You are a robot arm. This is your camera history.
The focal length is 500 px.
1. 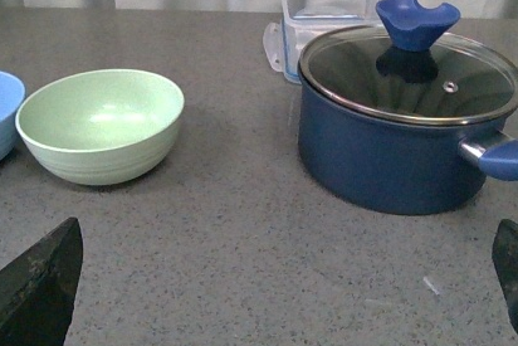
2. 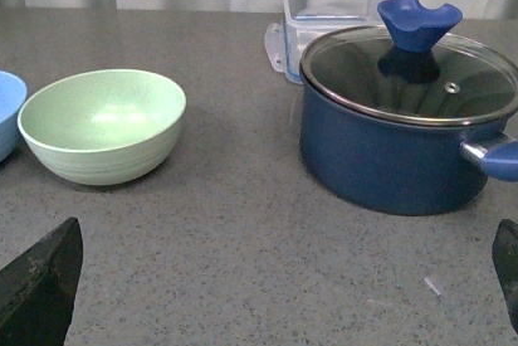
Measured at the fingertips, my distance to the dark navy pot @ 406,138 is 25.8 centimetres.
